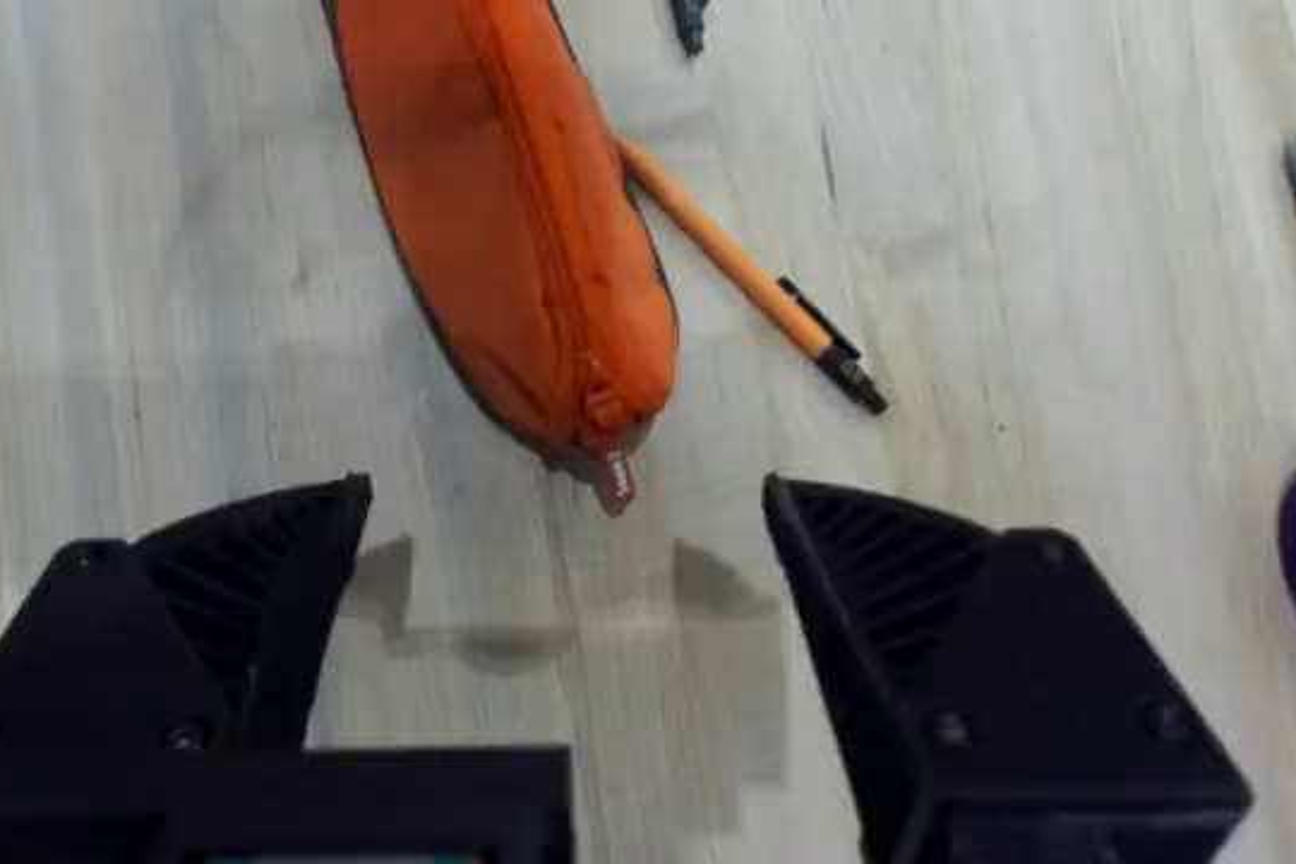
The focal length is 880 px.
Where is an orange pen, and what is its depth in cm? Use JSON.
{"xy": [776, 298], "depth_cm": 33.7}
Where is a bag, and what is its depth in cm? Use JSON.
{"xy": [483, 128], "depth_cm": 25.2}
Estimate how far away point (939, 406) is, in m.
0.349
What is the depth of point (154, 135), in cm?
32.4
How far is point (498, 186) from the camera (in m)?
0.252
